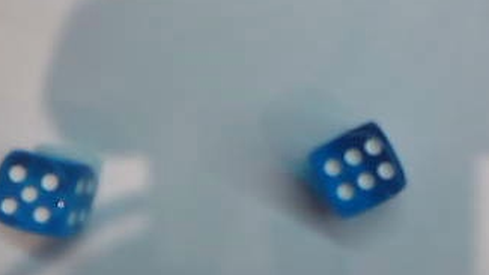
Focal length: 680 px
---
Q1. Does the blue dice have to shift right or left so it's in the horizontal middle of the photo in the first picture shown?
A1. left

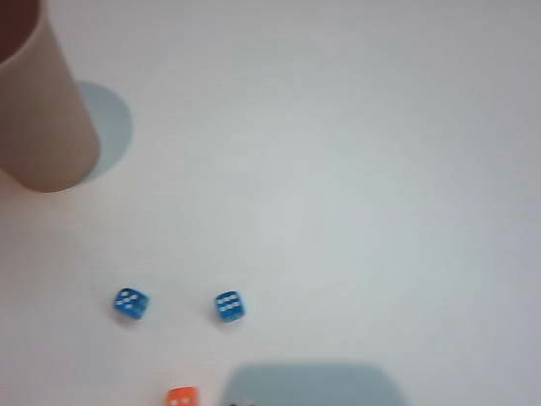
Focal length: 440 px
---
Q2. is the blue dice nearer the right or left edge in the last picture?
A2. left

